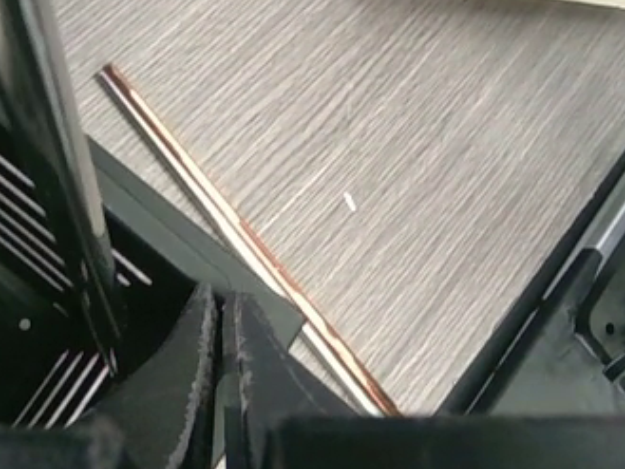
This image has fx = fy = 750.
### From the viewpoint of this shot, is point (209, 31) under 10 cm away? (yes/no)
no

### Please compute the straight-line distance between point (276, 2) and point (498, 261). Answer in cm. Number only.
16.1

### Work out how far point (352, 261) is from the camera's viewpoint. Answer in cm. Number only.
32.4

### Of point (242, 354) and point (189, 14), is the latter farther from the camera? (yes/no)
yes

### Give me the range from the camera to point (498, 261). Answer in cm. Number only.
36.6

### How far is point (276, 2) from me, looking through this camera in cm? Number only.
31.4

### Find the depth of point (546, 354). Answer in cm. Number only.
37.5

